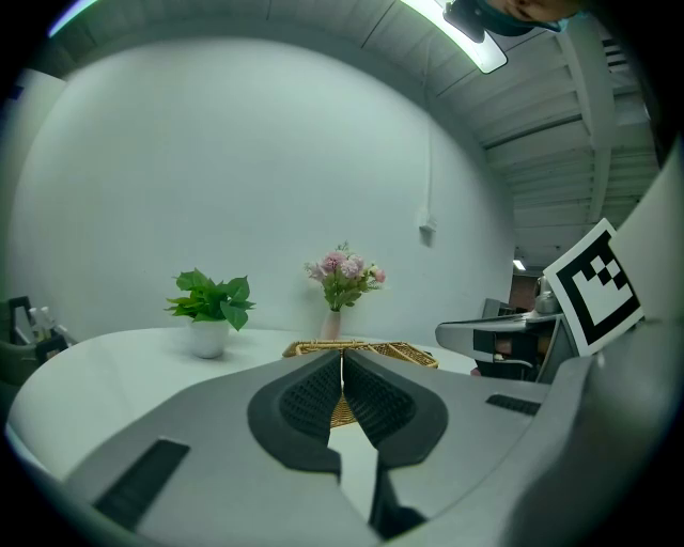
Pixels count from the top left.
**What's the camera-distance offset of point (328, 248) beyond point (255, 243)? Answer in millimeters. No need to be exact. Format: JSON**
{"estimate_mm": 104}

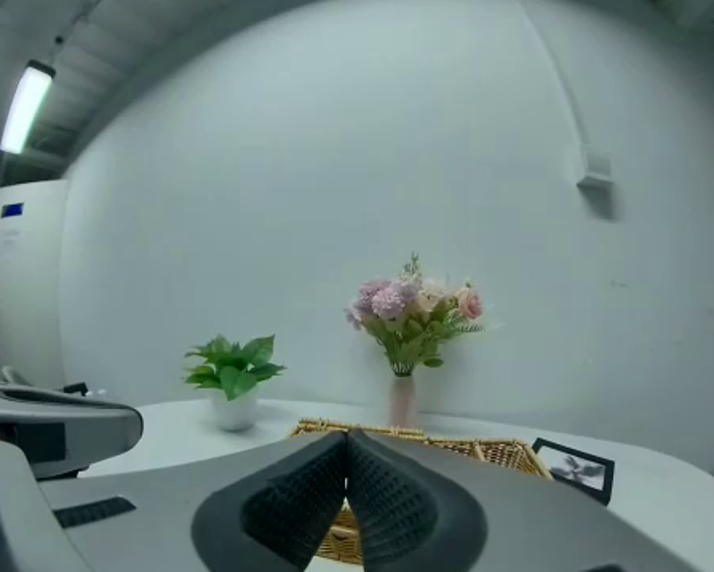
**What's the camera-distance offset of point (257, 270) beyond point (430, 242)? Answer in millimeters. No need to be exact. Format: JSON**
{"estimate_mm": 94}

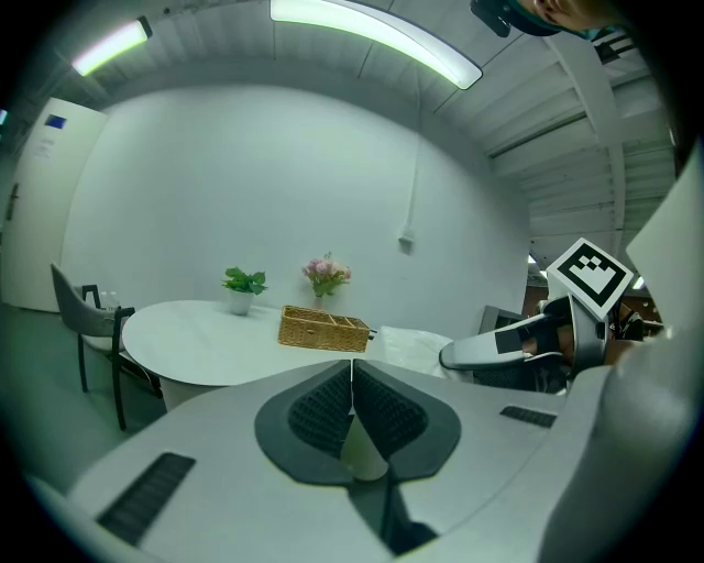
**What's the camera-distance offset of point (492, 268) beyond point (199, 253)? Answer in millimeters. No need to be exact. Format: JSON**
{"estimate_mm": 671}

